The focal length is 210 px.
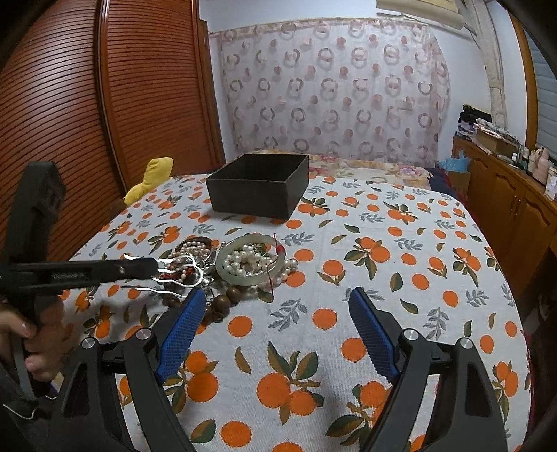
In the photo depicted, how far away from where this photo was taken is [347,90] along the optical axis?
1.601 m

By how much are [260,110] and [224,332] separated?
2276mm

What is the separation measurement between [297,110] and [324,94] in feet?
1.056

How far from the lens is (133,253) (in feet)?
0.869

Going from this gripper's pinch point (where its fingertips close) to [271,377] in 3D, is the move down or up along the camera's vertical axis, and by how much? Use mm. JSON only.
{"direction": "down", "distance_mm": 68}

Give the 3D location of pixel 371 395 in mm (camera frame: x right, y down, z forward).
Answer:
(67, 114, 108)

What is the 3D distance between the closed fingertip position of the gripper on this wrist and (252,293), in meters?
0.076

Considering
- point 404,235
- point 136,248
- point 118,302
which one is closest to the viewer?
point 118,302

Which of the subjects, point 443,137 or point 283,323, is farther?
point 443,137

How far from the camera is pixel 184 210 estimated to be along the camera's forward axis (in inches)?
13.80

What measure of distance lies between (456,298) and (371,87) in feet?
6.842

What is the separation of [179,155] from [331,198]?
1047mm

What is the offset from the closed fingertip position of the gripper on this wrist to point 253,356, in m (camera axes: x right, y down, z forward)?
(-0.019, 0.058, 0.018)

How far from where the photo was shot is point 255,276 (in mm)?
190

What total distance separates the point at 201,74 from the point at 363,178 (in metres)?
1.202

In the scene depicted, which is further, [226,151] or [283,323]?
[226,151]

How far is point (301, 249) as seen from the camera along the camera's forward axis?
0.244m

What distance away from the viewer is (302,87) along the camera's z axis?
5.607 ft

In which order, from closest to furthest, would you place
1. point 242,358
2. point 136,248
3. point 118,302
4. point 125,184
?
1. point 242,358
2. point 118,302
3. point 136,248
4. point 125,184

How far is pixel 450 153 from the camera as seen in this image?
5.052 feet

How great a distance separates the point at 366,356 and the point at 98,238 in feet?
1.520

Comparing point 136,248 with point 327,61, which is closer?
point 136,248

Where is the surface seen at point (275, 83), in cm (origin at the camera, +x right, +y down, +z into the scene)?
(-1.8, -150.3, 175.8)

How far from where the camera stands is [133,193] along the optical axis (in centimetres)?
55.6

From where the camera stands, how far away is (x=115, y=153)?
67.2 centimetres

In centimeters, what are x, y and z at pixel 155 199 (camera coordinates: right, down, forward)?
(-27.0, -7.7, 41.6)

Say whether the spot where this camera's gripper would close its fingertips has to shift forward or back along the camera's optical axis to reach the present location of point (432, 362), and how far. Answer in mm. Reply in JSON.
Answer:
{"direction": "back", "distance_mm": 74}
